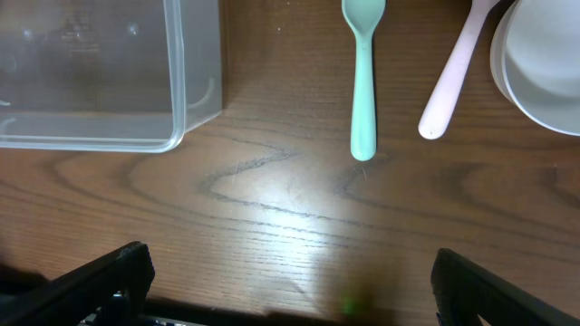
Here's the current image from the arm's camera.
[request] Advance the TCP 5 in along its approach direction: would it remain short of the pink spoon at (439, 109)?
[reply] Yep.
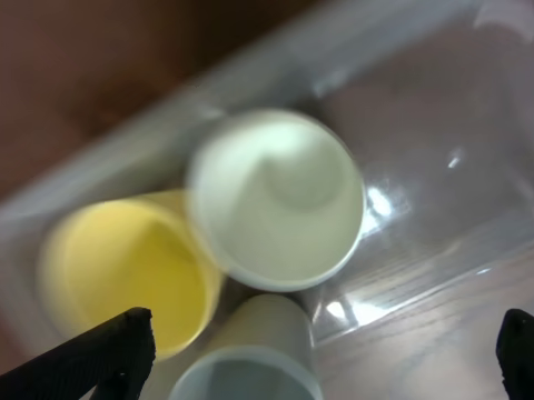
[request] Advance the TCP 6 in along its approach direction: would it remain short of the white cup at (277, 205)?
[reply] Nope.
